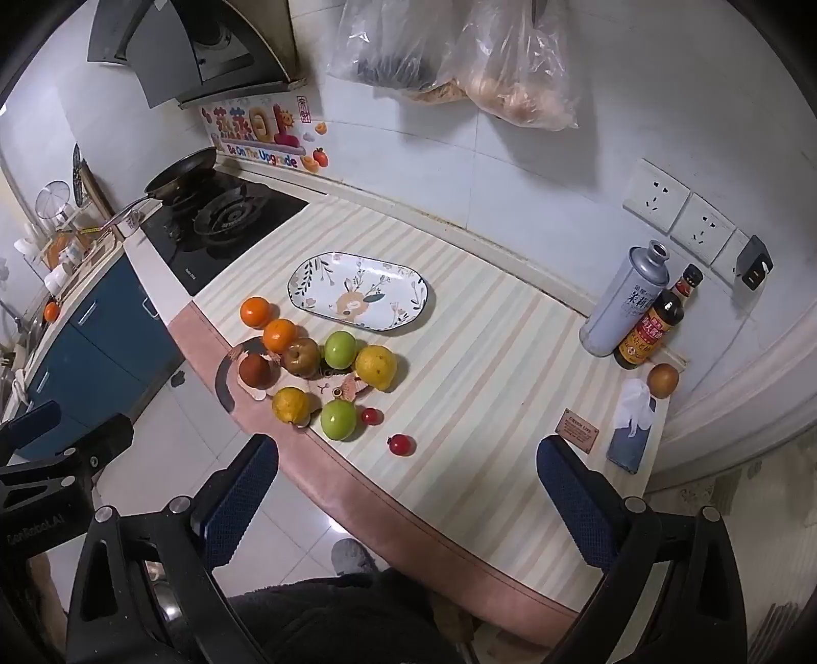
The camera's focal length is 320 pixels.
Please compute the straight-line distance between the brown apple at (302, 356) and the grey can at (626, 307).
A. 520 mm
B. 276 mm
A.
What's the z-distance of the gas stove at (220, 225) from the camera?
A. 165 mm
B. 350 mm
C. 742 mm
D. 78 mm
C.
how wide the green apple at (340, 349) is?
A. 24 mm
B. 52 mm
B.
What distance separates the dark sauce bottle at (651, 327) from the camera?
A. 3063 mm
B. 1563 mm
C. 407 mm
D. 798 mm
C.
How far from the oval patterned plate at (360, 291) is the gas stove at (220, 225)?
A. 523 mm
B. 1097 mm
A.
